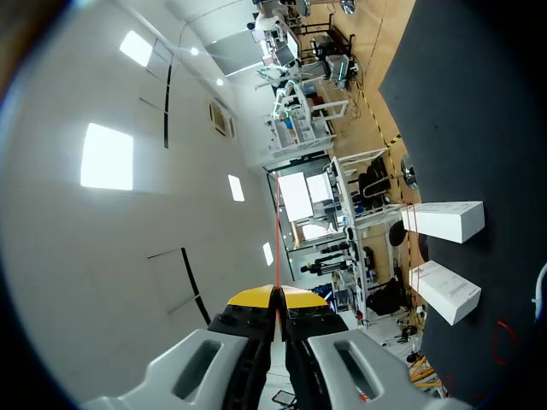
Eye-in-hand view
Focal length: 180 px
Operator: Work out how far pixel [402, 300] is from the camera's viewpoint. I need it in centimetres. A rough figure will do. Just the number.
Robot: 149
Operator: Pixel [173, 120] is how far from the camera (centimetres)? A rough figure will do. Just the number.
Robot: 207
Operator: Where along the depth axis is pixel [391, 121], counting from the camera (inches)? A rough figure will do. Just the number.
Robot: 61
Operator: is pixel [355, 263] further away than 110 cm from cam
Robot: yes
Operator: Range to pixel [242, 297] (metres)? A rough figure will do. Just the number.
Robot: 0.08
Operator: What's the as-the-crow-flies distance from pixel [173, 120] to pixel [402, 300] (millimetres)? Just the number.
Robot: 3795
